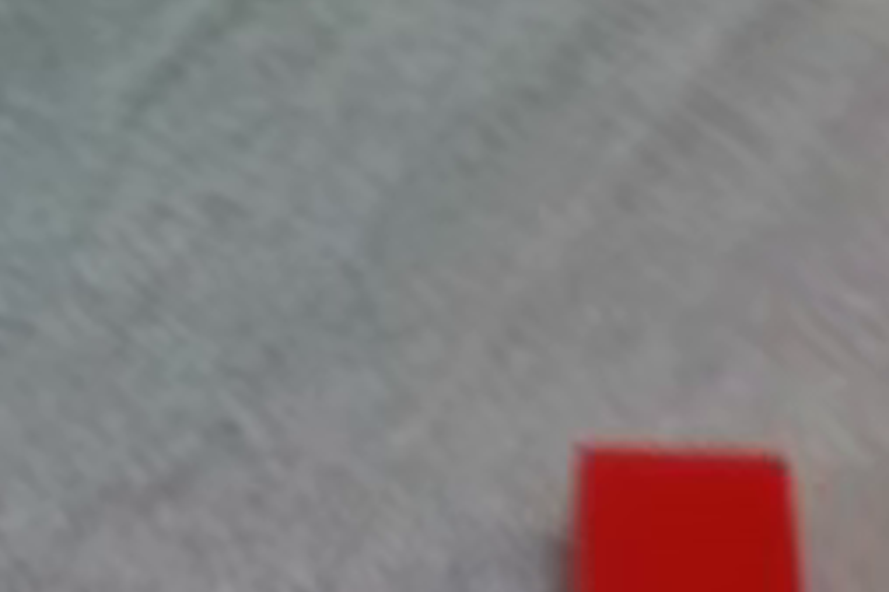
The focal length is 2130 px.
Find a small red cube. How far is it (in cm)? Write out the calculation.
Position in the image: (687, 537)
Edge pixels: (576, 580), (804, 588)
Apparent size = √((804 − 576)² + (588 − 580)²) = 228 px
True size ≈ 4.0 cm
Distance from the camera = focal length × true size / apparent size = 2130 × 4.0 / 228 = 37.4 cm
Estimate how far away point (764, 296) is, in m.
0.473
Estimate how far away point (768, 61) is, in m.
0.513
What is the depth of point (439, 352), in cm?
47.1
